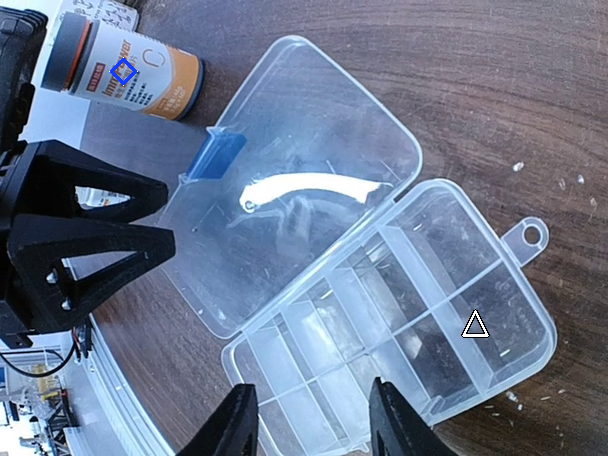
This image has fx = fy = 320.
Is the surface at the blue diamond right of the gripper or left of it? left
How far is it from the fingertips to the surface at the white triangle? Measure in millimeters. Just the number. 57
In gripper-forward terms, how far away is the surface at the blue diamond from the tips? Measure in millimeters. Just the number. 120
